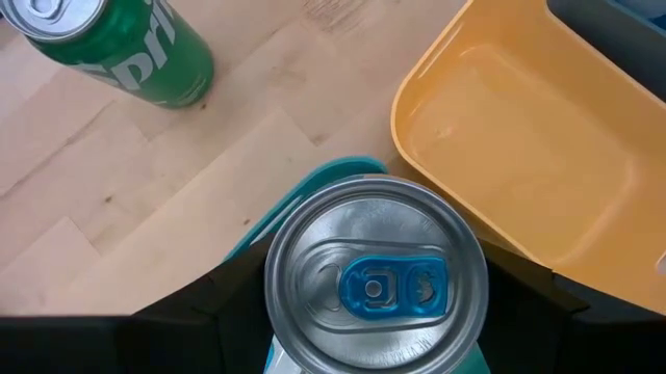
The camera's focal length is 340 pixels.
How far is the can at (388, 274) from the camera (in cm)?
8.0
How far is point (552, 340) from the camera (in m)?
0.061
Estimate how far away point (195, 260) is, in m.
0.282
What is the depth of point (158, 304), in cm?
6.2
